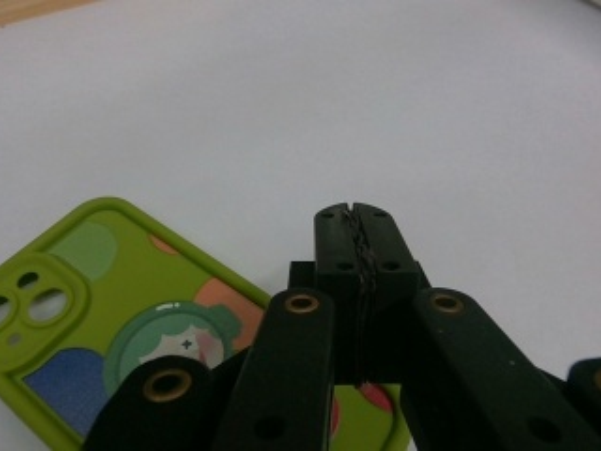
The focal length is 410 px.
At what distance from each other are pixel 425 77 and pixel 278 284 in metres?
0.160

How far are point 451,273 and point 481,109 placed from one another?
111 mm

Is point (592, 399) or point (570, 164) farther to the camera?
point (570, 164)

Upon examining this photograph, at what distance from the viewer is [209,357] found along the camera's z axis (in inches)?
5.28

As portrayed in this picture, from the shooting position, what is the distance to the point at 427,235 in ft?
0.578

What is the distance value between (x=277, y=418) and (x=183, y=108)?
0.664ft

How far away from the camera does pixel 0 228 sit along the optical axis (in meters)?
0.176

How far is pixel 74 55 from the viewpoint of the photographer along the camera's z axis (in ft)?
0.818

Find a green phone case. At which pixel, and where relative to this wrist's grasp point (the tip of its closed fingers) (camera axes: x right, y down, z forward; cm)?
(55, 318), offset (-9.6, 2.4, 2.7)

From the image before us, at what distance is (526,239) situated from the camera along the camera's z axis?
0.176 meters

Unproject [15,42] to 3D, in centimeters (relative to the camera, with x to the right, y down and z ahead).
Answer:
(-17.6, -11.4, 25.6)

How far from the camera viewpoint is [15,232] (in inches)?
6.88

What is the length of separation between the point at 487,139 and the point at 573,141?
0.047 meters

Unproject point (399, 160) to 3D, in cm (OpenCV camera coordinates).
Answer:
(4.9, -3.2, 20.2)

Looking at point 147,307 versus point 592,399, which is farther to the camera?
point 147,307

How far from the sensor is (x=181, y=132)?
0.211 m

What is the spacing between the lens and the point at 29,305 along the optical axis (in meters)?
0.145

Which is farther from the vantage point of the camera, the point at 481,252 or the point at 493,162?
the point at 493,162
